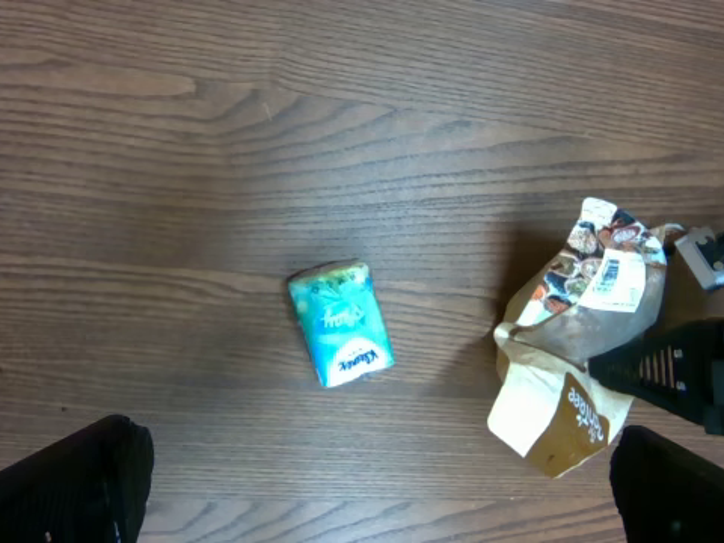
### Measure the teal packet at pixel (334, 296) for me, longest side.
76 millimetres

